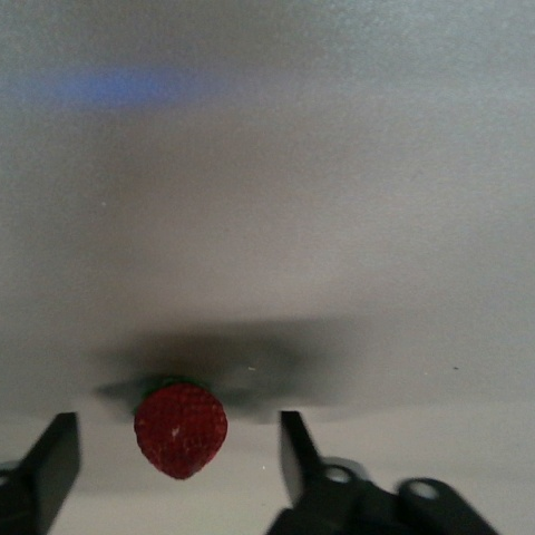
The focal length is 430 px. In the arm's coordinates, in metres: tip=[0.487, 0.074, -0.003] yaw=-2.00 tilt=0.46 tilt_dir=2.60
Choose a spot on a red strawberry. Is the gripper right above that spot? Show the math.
Red strawberry: at (181, 420)
Where the gripper would land: (179, 426)
Error right in the picture ≈ 0.003 m
Error up in the picture ≈ 0.022 m
Picture right, in the arm's axes = (cos(yaw), sin(yaw)) = (cos(-2.00), sin(-2.00)) = (-0.416, -0.909)
Picture up, in the arm's axes = (-sin(yaw), cos(yaw)) = (0.909, -0.416)
Move = error right × picture right + error up × picture up = 0.003 × (-0.416, -0.909) + 0.022 × (0.909, -0.416) = (0.019, -0.012) m
Target = tip + move = (0.487, 0.074) + (0.019, -0.012) = (0.506, 0.062) m
Length of the move = √(0.019² + (-0.012)²) = 0.022 m
Lined up (within 0.02 m)? 0.022 ≥ 0.02, so no
